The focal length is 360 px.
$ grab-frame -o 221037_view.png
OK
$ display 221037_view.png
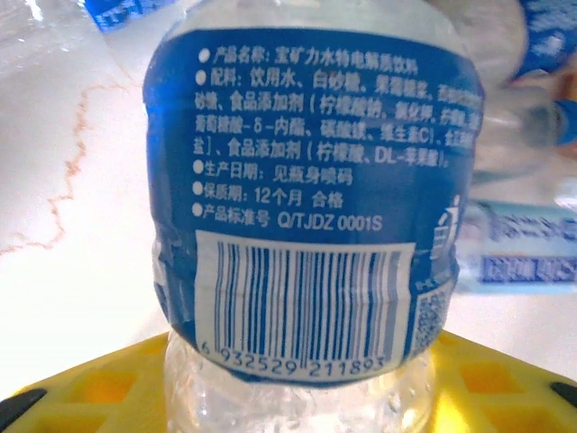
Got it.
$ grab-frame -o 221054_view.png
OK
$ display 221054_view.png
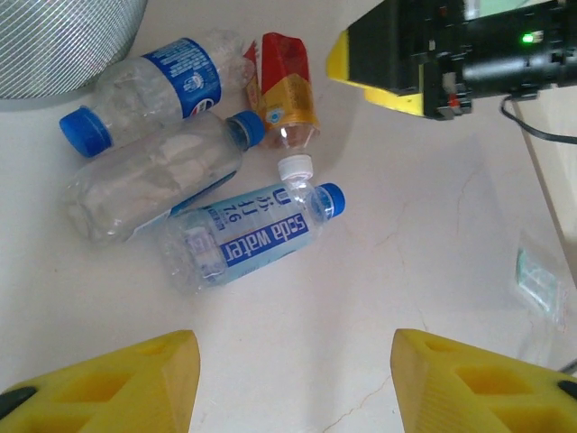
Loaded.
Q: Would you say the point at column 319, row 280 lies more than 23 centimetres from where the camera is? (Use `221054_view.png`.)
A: Yes
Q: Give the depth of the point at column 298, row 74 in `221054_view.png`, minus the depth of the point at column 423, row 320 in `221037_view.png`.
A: 25.5 centimetres
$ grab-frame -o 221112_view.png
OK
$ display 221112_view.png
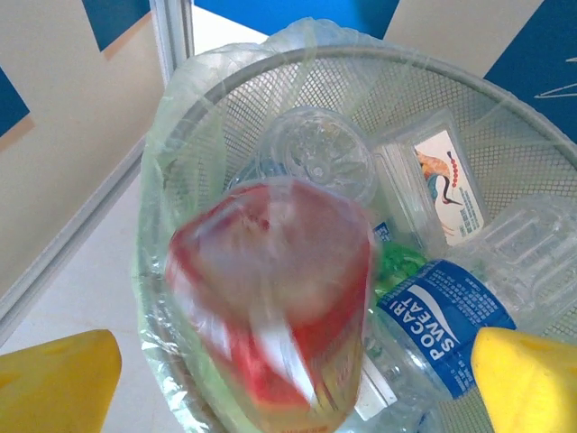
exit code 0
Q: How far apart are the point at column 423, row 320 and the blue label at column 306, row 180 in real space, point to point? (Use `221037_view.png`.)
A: 3.3 centimetres
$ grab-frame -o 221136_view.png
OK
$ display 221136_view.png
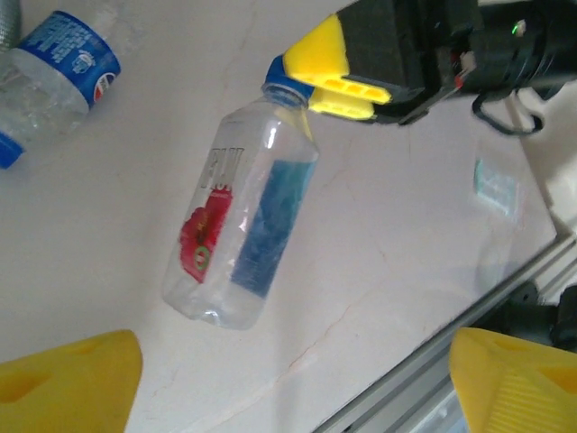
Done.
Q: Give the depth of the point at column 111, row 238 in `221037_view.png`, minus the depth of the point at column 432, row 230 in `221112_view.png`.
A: -4.2 centimetres
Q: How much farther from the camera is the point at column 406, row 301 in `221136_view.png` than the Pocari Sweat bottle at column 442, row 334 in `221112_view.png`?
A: 25.0 centimetres
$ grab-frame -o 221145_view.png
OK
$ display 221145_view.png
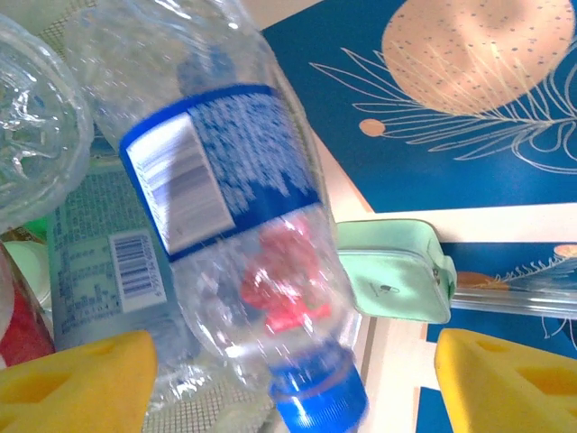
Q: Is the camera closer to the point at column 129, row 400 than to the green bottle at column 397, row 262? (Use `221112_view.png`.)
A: No
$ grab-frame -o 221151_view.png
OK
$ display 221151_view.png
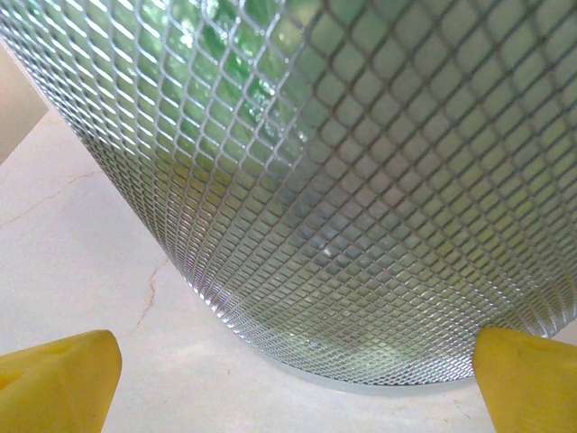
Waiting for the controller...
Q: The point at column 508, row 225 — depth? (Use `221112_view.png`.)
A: 23.2 centimetres
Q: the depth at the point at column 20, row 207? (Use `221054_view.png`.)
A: 23.0 centimetres
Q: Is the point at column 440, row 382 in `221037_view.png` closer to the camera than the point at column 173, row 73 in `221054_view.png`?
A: Yes
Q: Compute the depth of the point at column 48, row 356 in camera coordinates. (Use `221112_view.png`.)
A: 7.6 centimetres
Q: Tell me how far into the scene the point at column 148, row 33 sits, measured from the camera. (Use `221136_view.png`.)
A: 33.2 centimetres
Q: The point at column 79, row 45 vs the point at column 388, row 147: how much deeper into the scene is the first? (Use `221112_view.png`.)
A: 12.6 centimetres
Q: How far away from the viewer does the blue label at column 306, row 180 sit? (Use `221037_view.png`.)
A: 5.5 centimetres
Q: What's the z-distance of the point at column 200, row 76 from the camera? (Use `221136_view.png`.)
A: 35.0 centimetres
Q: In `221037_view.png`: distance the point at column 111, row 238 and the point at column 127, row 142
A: 5.4 centimetres
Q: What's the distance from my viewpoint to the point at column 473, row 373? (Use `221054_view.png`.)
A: 7.0 centimetres
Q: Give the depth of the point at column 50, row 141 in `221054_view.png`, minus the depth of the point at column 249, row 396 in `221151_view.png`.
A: 10.1 centimetres
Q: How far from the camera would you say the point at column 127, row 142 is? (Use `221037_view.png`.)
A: 19.3 centimetres
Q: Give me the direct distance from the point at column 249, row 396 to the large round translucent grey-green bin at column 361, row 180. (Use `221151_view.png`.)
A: 12.6 centimetres
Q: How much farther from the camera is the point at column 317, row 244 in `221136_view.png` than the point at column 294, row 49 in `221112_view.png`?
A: 16.6 centimetres
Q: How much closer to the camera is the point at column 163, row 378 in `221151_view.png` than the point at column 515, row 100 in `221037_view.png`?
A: 5.1 centimetres
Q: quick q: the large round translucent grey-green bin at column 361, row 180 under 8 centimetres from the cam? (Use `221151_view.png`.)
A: Yes
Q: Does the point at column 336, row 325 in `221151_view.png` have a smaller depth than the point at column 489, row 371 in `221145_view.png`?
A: No
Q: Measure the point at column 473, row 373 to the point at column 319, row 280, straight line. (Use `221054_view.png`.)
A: 27.2 centimetres
